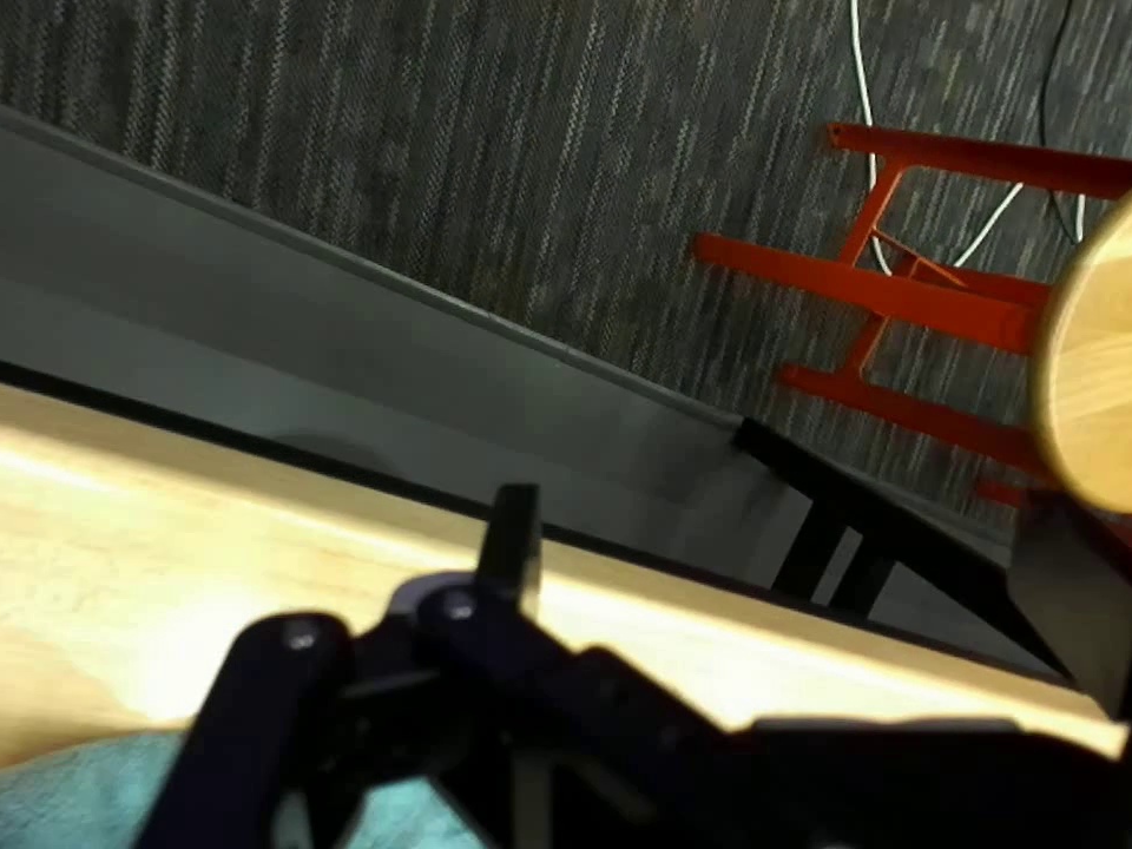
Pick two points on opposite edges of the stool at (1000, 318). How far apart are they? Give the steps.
True size: about 34.5 cm
Endpoints: (987, 456), (1018, 146)
Size in the image = sqrt((1018 - 987)^2 + (456 - 146)^2) = 312 px
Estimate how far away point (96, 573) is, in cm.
24.5
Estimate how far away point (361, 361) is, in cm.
119.7
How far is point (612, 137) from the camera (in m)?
1.221
